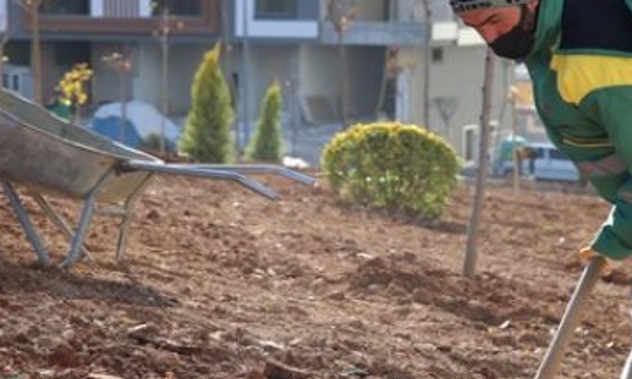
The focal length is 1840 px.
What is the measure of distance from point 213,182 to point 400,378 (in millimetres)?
6993

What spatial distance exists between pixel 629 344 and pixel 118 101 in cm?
4559

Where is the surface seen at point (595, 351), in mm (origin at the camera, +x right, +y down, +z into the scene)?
(1291, 747, 8448)

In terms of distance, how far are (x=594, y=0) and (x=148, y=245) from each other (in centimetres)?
451

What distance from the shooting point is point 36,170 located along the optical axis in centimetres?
804

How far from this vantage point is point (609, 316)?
950 centimetres

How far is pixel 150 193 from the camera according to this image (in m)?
12.1

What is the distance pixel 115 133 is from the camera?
44.3m

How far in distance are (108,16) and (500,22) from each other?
48.3 m

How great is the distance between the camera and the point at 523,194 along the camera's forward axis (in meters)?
19.7

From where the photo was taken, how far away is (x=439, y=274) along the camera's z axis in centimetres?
995

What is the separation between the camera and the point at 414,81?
2125 inches

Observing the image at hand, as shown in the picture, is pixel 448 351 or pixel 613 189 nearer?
pixel 613 189

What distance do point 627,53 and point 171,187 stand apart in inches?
300

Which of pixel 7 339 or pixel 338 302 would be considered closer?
pixel 7 339

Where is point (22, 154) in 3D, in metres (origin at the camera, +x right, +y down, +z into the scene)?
(-1.28, -0.15, 8.00)

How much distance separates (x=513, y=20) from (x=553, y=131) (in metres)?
0.46

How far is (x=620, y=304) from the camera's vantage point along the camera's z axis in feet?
33.0

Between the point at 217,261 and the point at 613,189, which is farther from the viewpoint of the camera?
the point at 217,261

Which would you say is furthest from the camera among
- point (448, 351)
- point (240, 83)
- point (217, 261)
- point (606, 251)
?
point (240, 83)

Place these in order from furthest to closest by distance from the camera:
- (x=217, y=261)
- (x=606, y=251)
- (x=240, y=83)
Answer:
(x=240, y=83), (x=217, y=261), (x=606, y=251)

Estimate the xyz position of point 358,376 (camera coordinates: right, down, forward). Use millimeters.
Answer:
(157, 692, 6795)

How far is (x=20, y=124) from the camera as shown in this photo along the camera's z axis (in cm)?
790
